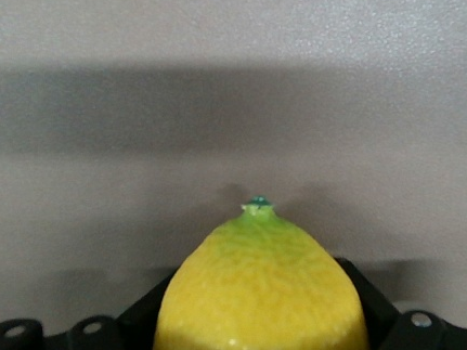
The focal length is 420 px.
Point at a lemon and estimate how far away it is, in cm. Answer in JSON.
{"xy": [258, 305], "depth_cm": 9.5}
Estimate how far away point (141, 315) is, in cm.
11.2
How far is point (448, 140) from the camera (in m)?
0.14
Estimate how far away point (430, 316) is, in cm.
10.5
